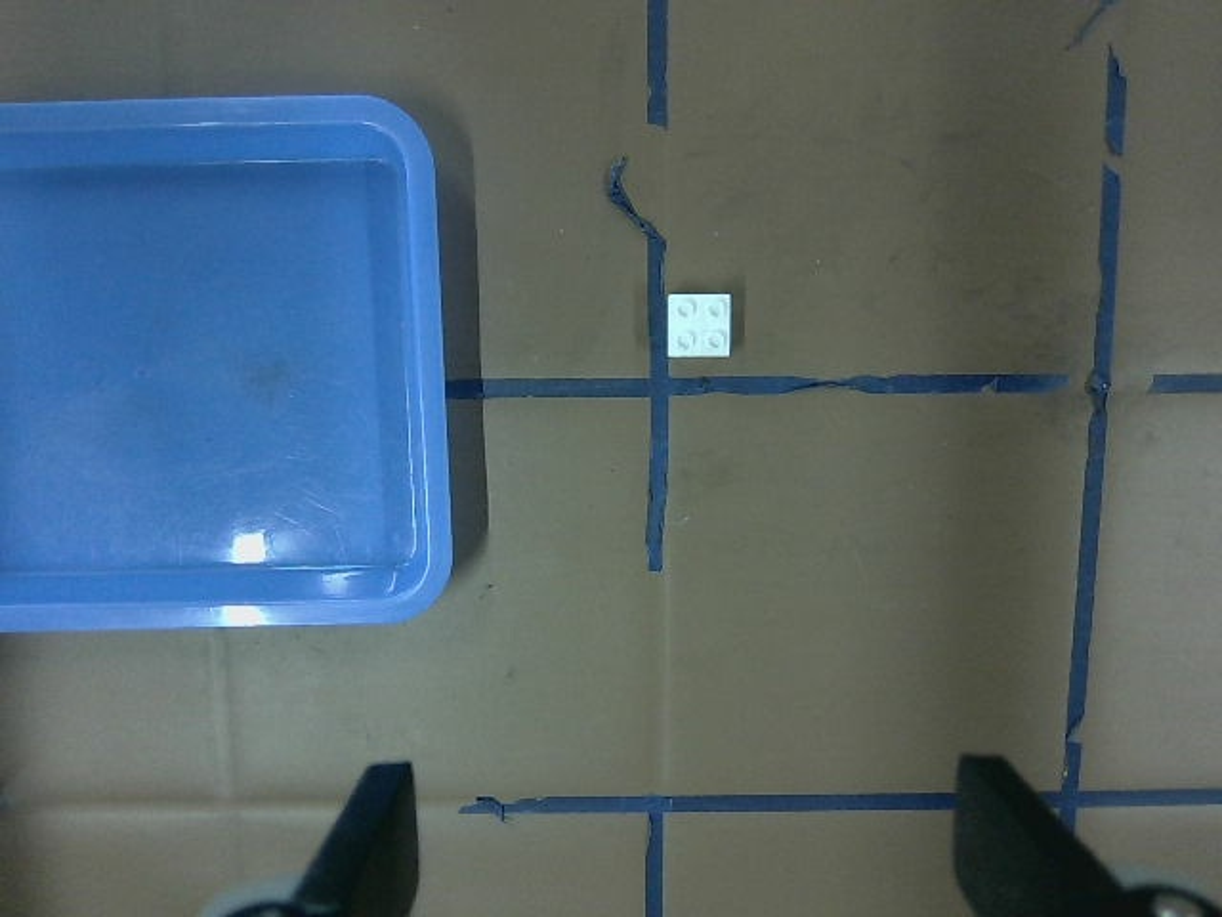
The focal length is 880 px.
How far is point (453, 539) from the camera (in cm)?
48.7
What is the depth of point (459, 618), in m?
0.494
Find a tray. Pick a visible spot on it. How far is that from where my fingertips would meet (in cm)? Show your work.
Where the fingertips would meet: at (682, 784), depth ≈ 16.0 cm
Tray: at (212, 365), depth ≈ 47.3 cm
Forward = object depth − fingertip depth = 47.3 − 16.0 = 31.3 cm
Right of the fingertips ≈ -23.1 cm
Down from the fingertips ≈ -10.6 cm
Total distance = √(forward² + right² + down²) = √(31.3² + (-23.1)² + (-10.6)²) = 40.3 cm
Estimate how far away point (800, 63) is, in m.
0.455
